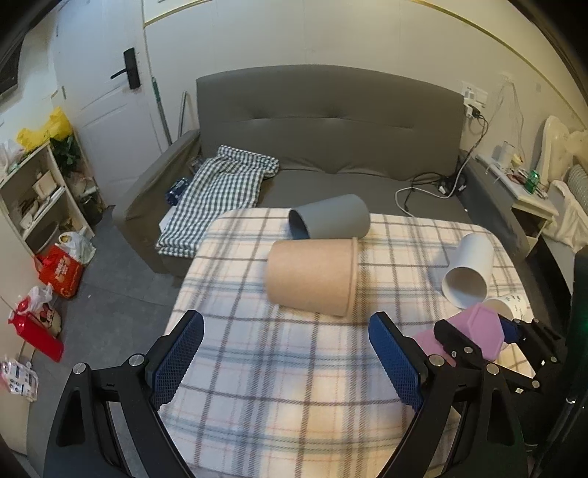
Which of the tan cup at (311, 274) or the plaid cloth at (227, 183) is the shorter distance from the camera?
Going with the tan cup.
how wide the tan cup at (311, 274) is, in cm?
About 8.8 cm, judging by the image.
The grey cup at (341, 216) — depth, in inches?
It's about 11.2 in away.
